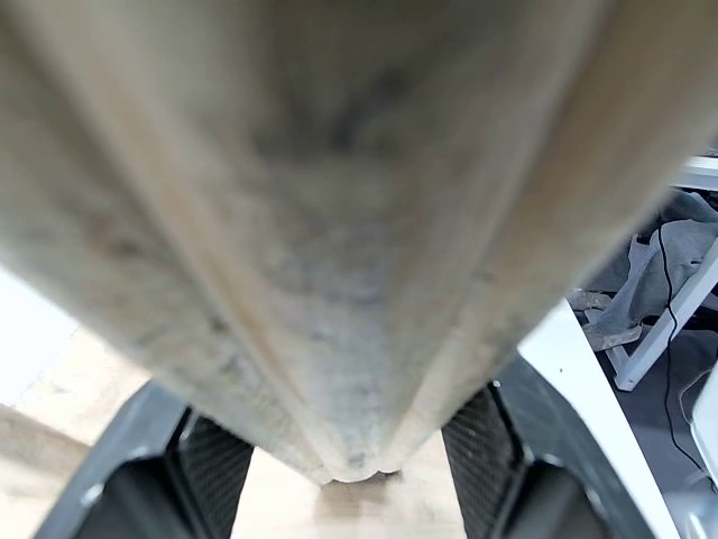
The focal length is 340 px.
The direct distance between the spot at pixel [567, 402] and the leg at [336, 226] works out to 2.2 inches.
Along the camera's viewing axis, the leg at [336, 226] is 1.4 inches out.
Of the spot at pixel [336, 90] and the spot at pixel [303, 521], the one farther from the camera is the spot at pixel [303, 521].
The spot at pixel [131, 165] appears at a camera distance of 1.2 inches.
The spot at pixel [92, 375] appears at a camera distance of 8.0 inches.
